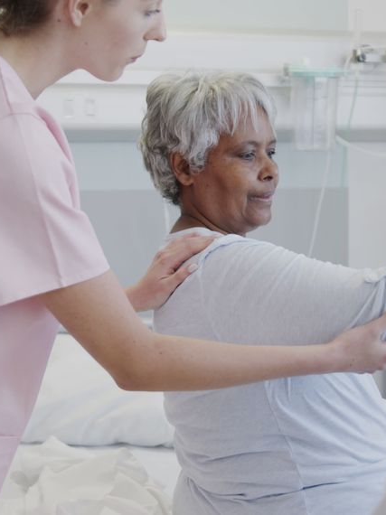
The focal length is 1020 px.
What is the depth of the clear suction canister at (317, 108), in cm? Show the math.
Opposite edges: (313, 66), (313, 150)
True span ~ 24.0 cm
Span in pixels = 150 - 66 = 84 px
Distance from the camera = focal length * true span / span in pixels = 1020 * 24.0 / 84 = 291.4 cm
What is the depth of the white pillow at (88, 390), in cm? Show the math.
Opposite edges: (21, 439), (173, 439)
True span ~ 39.2 cm
Span in pixels = 173 - 21 = 152 px
Distance from the camera = focal length * true span / span in pixels = 1020 * 39.2 / 152 = 263.1 cm
